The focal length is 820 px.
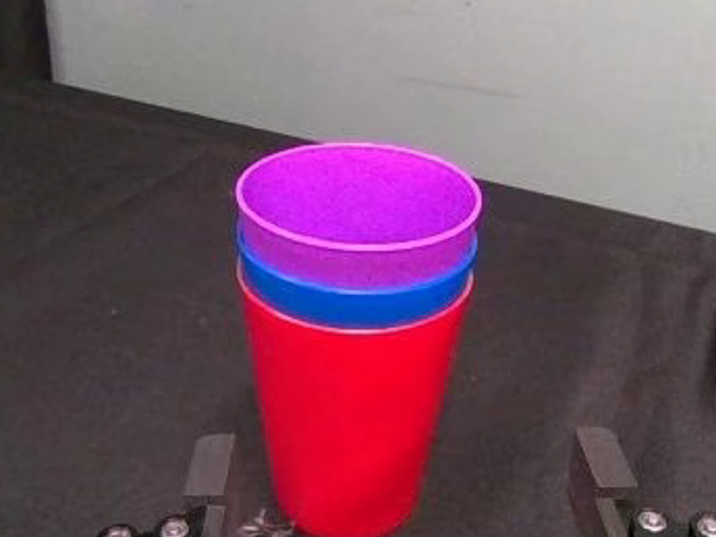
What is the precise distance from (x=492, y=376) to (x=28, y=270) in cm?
21.2

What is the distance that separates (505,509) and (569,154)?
0.540m

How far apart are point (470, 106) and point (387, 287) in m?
0.607

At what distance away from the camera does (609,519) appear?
161mm

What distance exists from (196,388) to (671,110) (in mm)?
537

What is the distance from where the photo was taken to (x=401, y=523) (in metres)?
0.252

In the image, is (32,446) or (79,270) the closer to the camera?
(32,446)

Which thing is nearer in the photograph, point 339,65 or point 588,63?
point 588,63

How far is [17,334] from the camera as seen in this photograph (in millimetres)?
327

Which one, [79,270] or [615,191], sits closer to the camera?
[79,270]

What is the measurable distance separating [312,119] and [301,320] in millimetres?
677

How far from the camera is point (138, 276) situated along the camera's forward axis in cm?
36.8

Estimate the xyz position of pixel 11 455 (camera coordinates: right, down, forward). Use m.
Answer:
(-0.113, 0.061, 0.270)

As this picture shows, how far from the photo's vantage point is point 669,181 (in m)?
0.718

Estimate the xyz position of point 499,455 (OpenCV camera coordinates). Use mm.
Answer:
(47, 63, 281)

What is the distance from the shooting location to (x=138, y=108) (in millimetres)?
556

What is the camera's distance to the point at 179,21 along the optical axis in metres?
0.869

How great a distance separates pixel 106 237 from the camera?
398 mm

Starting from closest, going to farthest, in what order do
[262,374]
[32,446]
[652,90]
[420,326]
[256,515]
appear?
1. [420,326]
2. [262,374]
3. [256,515]
4. [32,446]
5. [652,90]

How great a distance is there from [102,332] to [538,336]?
177mm

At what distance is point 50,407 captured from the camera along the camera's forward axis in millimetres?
291

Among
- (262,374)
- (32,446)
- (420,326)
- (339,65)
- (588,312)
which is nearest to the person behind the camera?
(420,326)

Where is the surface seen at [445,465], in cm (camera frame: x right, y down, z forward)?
(2.9, 6.5, 27.6)
